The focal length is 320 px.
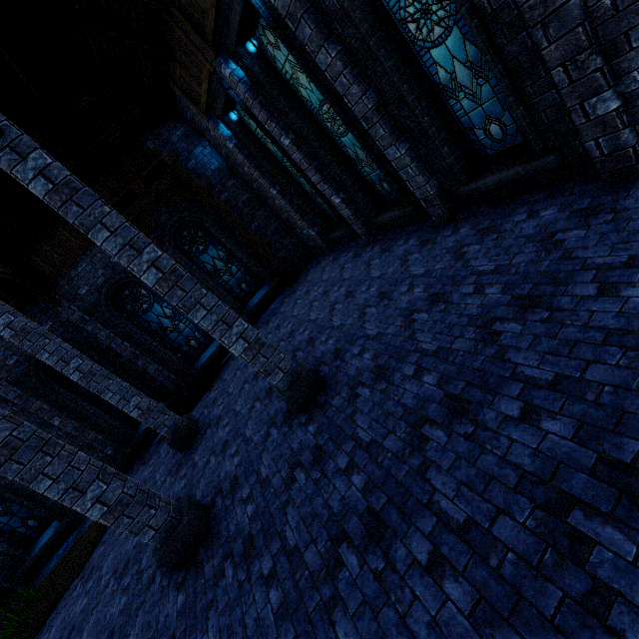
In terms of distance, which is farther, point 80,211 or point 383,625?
point 80,211

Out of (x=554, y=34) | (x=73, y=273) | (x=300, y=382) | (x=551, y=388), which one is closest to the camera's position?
(x=551, y=388)

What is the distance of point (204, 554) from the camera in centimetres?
491

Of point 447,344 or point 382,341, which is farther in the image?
point 382,341

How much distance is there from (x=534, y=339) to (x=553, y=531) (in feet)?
5.87

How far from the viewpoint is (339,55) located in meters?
5.31

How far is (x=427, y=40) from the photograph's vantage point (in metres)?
4.65

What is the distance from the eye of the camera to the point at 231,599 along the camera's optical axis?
12.8 feet

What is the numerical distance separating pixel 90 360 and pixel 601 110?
414 inches

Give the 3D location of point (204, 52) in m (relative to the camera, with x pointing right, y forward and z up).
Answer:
(-2.69, 7.45, 6.23)

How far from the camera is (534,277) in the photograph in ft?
12.8

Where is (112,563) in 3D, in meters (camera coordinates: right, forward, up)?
(-4.62, 7.12, -5.44)

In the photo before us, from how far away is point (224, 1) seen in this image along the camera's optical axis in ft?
20.4

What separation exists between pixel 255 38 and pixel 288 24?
1.54 meters

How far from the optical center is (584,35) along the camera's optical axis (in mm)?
3199

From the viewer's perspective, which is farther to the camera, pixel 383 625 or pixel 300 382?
pixel 300 382

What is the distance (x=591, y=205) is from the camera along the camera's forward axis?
404 cm

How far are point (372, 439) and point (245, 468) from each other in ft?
9.61

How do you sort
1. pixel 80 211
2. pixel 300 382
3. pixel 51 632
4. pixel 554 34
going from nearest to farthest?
pixel 554 34 → pixel 80 211 → pixel 300 382 → pixel 51 632

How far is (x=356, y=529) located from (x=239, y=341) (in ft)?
10.0

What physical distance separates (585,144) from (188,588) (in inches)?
315

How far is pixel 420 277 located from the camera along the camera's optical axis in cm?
591

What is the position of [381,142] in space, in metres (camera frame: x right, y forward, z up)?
(1.19, 6.07, 3.37)
